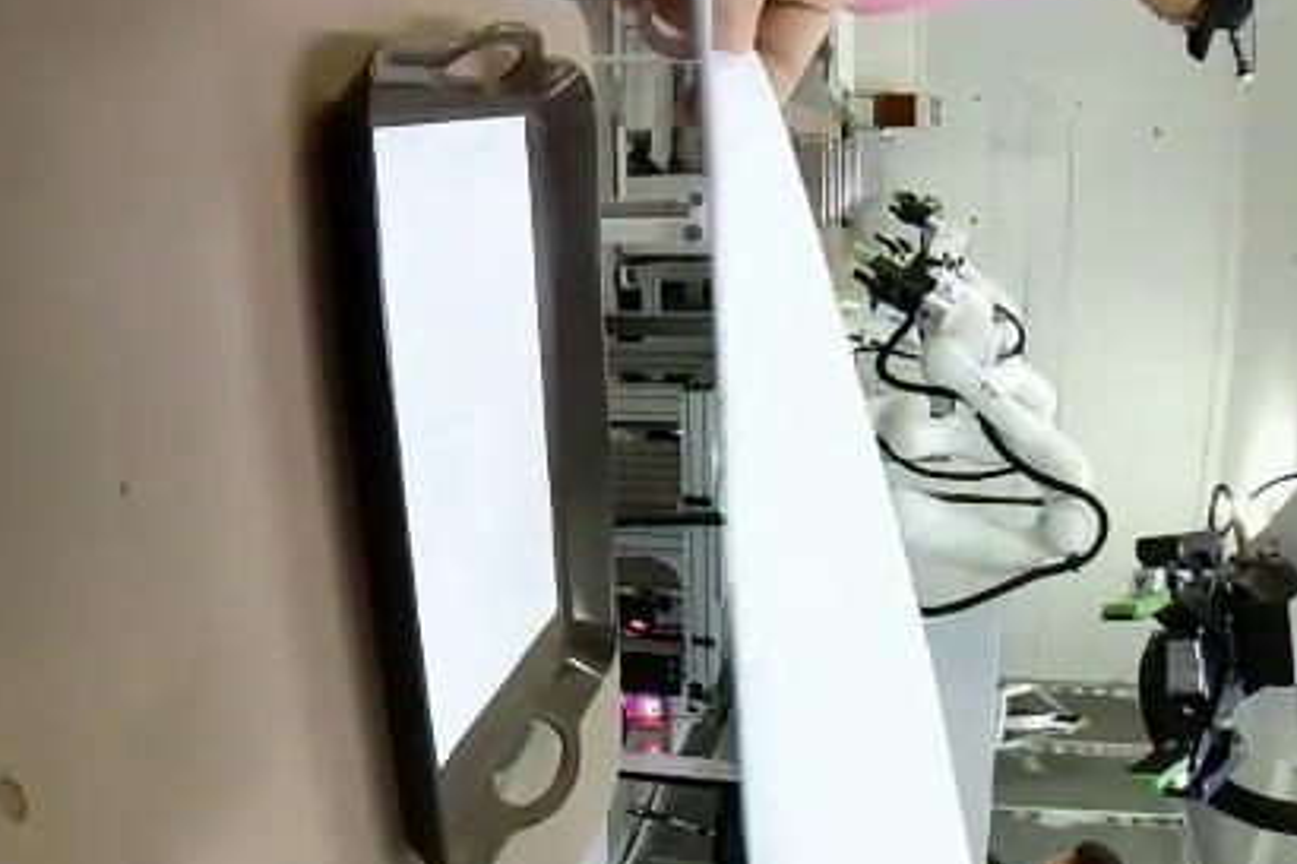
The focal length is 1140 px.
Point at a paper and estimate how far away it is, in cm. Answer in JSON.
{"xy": [457, 216], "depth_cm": 52.6}
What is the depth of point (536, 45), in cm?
52.3
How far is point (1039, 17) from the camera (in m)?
4.506
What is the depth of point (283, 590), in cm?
41.2
